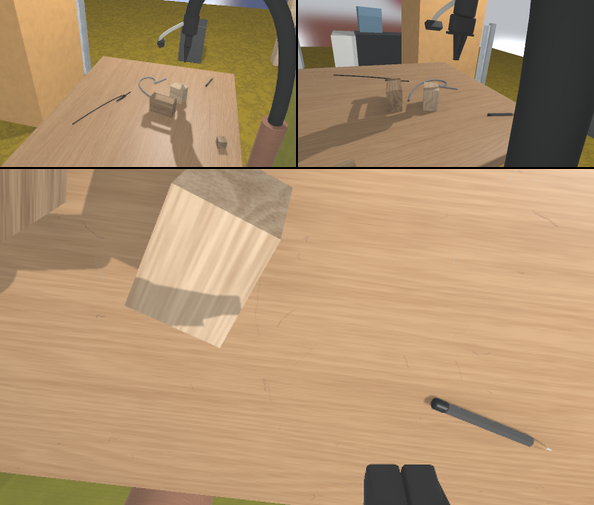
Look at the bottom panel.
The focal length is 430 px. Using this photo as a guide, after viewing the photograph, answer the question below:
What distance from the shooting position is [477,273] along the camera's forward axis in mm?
235

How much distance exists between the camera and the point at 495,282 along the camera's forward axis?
0.238 m

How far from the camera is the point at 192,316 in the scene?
18.4cm

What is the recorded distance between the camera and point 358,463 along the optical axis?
333mm

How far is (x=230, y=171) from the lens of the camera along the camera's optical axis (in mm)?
187

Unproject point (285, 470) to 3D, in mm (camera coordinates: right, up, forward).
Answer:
(-9, -101, 343)

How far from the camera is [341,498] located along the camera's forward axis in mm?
359

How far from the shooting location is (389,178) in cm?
20.8

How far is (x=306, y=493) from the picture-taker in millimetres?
357

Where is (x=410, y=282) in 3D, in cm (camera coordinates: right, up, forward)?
(6.4, 3.1, 24.1)

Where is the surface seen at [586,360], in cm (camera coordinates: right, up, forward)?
(17.7, -1.4, 26.5)

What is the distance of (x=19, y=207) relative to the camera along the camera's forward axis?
0.186 m
